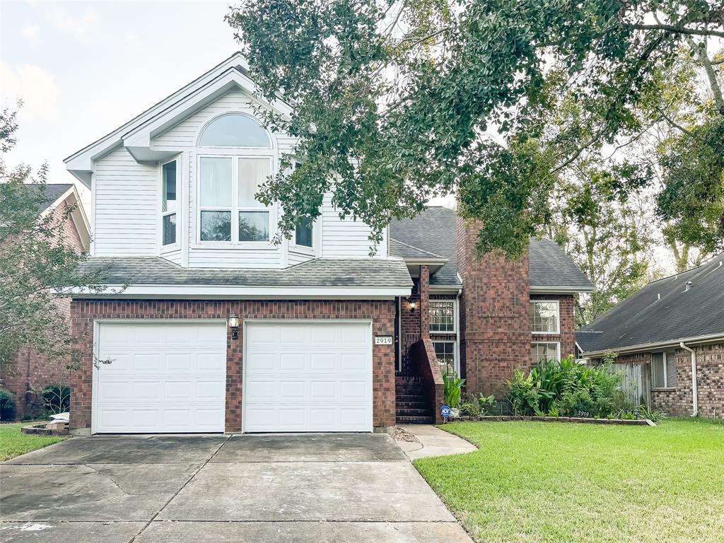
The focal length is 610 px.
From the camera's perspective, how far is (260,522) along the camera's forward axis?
19.4 feet

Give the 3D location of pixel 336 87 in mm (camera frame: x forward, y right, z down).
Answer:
(8281, -340, -2498)

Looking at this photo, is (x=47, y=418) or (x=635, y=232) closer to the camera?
(x=47, y=418)

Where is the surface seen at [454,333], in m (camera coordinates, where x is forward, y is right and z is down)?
(18.11, 2.74, 1.83)

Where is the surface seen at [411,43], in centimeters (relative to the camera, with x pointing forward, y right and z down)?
(927, 76, -346)

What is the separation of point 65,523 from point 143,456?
3.48 m

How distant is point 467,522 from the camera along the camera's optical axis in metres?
5.82

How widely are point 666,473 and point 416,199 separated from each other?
16.8 ft

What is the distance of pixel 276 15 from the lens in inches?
300

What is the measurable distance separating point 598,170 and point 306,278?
18.8 feet

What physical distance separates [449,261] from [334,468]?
38.9ft

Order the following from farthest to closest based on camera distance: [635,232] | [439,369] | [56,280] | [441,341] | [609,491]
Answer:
[635,232], [441,341], [439,369], [56,280], [609,491]

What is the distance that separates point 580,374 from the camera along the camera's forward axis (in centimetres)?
1541

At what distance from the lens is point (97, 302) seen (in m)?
11.5

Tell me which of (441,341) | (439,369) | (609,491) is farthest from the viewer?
(441,341)

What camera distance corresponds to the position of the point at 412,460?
8953mm

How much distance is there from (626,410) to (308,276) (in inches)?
363

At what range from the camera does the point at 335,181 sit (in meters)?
7.98

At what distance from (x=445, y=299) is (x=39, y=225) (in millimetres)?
11720

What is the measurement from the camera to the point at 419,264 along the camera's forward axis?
15547 millimetres

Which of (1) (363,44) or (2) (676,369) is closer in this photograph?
(1) (363,44)

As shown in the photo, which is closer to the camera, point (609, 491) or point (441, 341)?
point (609, 491)

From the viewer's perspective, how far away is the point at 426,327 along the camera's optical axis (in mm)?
15875
